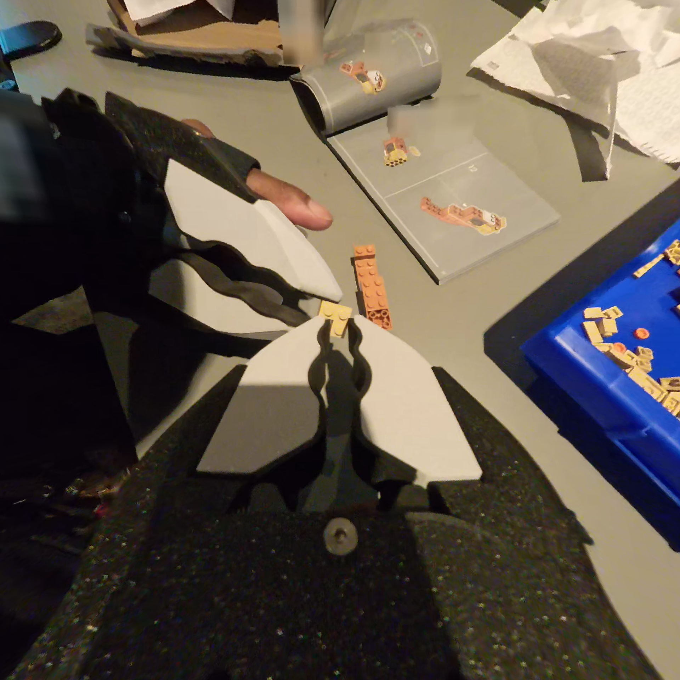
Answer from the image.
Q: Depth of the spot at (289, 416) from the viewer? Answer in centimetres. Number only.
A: 8
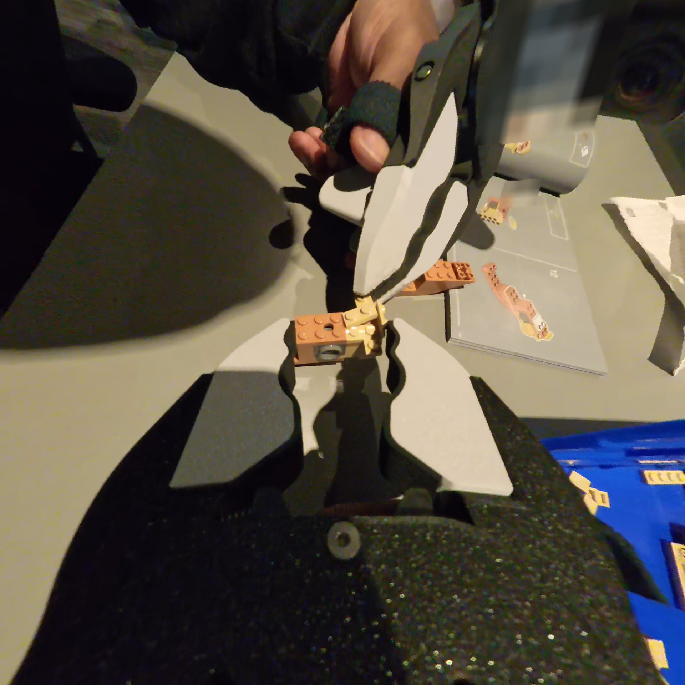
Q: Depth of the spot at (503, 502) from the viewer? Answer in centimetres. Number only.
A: 6
